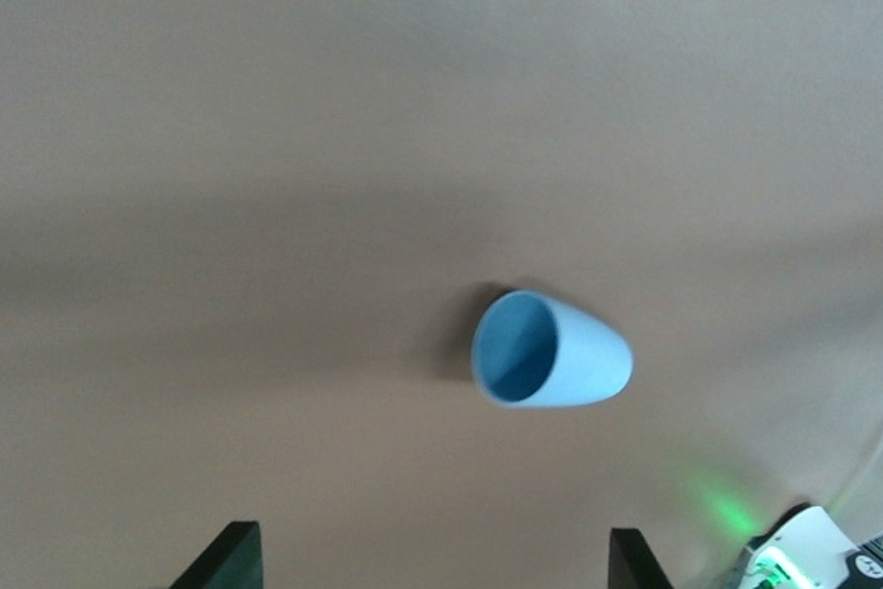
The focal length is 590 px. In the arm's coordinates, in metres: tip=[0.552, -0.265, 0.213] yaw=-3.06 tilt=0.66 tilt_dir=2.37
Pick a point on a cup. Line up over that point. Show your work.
Cup: pixel (531, 348)
Spot straight below the gripper: (275, 263)
Offset right in the image ≈ 0.161 m
Offset up in the image ≈ -0.099 m
Image right, in the arm's axes = (cos(yaw), sin(yaw)) = (cos(-3.06), sin(-3.06)) = (-0.997, -0.082)
Image up, in the arm's axes = (-sin(yaw), cos(yaw)) = (0.082, -0.997)
Move = offset right · image right + offset up · image up = 0.161 · (-0.997, -0.082) + (-0.099) · (0.082, -0.997) = (-0.169, 0.086) m
Goal = tip + move = (0.552, -0.265) + (-0.169, 0.086) = (0.383, -0.179) m
Length of the move = √((-0.169)² + 0.086²) = 0.190 m
Lined up to begin with (within 0.02 m)? 0.190 ≥ 0.02, so no
